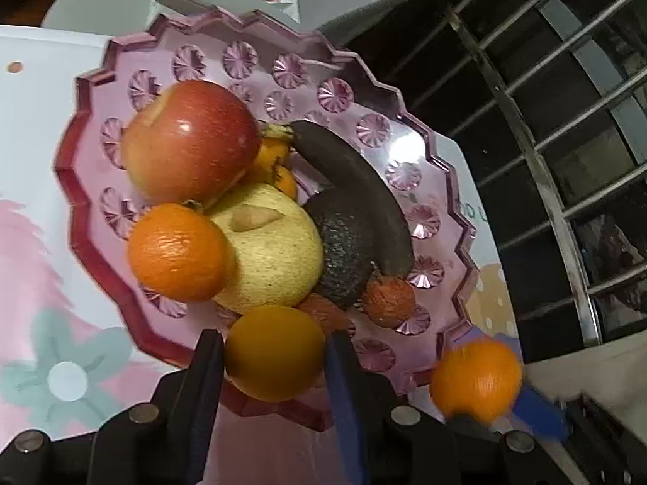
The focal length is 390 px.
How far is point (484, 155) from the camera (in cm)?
56.6
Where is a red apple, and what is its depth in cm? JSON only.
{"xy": [195, 140], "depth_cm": 16.0}
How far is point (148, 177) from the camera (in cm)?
16.7
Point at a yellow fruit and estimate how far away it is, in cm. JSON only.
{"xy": [275, 345], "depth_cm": 11.3}
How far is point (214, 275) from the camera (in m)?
0.15
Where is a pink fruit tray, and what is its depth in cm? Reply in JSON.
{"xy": [286, 75], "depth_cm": 27.7}
